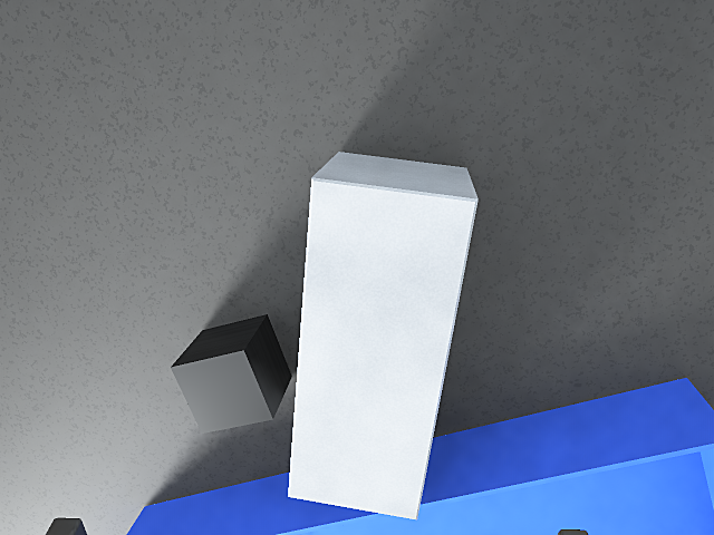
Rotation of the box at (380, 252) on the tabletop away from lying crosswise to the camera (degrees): 84°
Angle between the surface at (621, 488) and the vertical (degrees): 90°
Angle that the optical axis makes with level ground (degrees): 68°
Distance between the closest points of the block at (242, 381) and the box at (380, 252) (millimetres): 13 mm
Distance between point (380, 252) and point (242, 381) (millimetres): 90 mm
